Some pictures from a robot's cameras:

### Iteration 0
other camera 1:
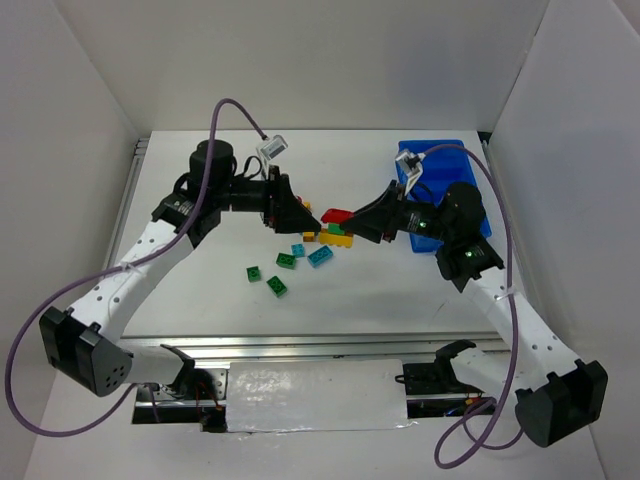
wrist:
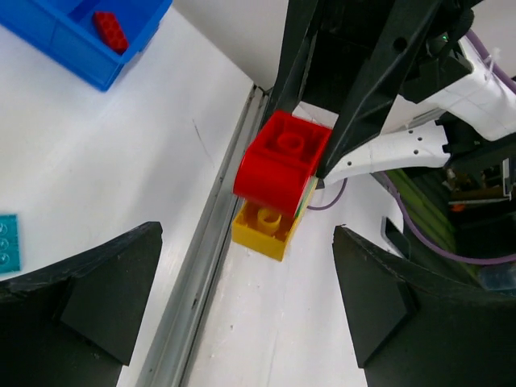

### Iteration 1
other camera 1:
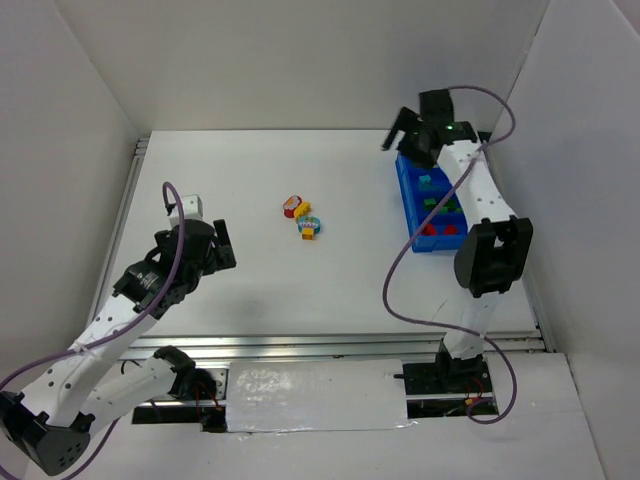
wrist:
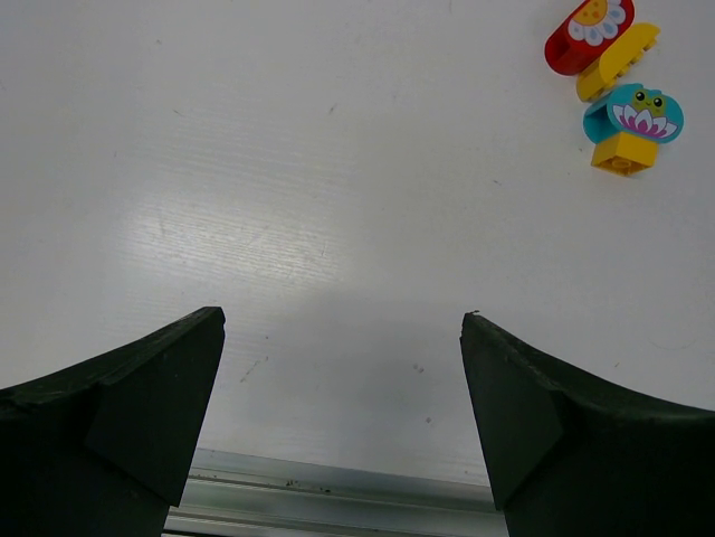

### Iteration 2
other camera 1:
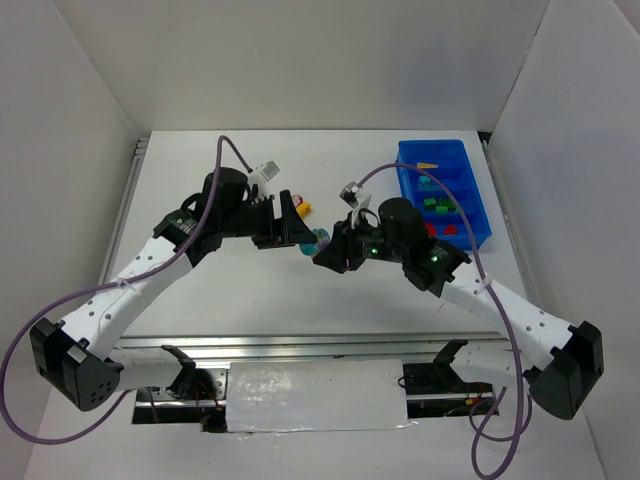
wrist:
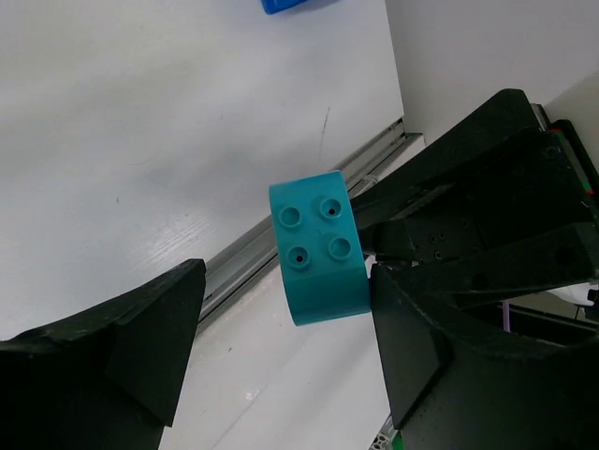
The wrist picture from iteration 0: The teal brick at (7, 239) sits 0.322 m from the gripper's fingertips.
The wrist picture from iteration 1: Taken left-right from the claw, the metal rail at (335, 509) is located 0.011 m to the left.
